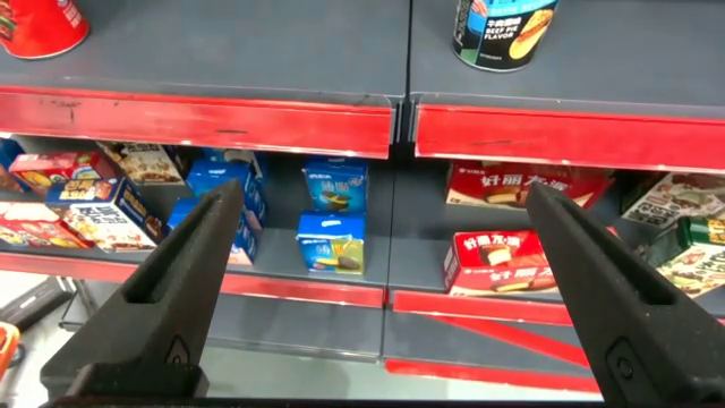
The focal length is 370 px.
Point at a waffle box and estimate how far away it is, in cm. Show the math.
Location: (487, 183)
Edge pixels: (448, 183), (605, 190)
Size in pixels = √((605 − 448)² + (190 − 183)²) = 157 px
True size ≈ 26.2 cm
Distance from the camera = focal length × true size / size in pixels = 370 × 26.2 / 157 = 61.7 cm
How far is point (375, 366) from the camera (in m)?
1.079
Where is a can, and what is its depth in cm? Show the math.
Location: (502, 26)
Edge pixels: (453, 35), (542, 35)
Size in pixels = 542 − 453 = 89 px
True size ≈ 6.4 cm
Distance from the camera = focal length × true size / size in pixels = 370 × 6.4 / 89 = 26.6 cm
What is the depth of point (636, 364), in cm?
7.5
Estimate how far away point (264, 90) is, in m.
0.287
